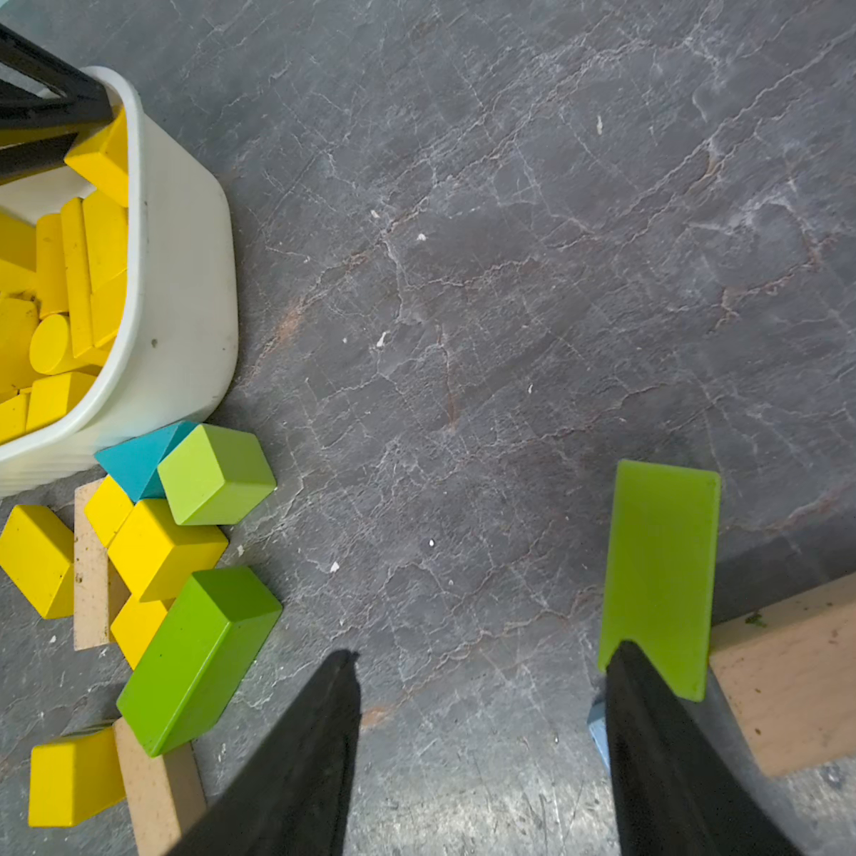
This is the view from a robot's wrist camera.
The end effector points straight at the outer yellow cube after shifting 17.1 cm to the left and 12.9 cm down.
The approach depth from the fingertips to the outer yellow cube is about 5.3 cm.
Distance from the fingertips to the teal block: 19.7 cm.
